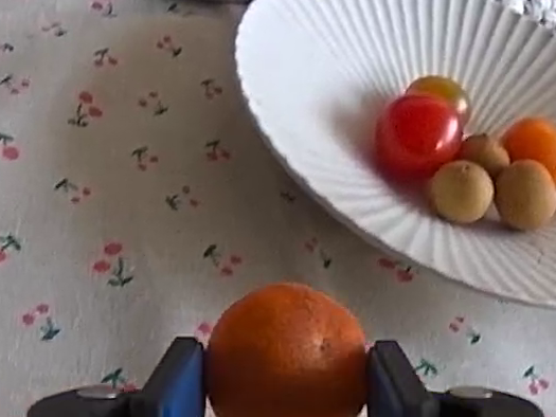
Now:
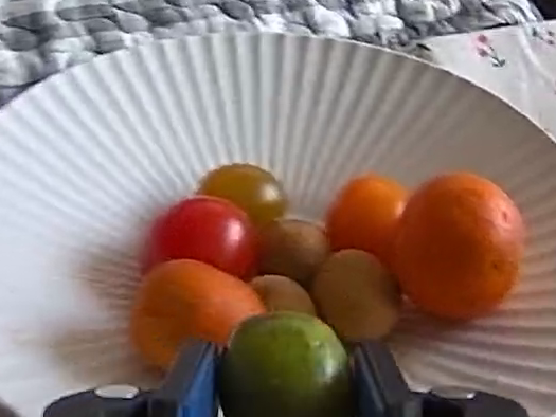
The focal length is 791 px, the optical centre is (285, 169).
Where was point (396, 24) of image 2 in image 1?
out of view
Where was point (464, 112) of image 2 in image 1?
out of view
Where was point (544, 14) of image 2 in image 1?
out of view
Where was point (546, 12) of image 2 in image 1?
out of view
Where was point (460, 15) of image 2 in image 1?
out of view
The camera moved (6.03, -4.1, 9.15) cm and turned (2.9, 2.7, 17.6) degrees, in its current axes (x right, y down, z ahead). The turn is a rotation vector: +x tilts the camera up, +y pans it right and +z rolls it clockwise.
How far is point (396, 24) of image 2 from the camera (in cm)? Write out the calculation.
Match in image 1: out of view, so can't triangulate
Depth ≈ 38.5 cm
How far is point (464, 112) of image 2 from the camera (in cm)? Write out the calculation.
Match in image 1: out of view, so can't triangulate
Depth ≈ 30.1 cm
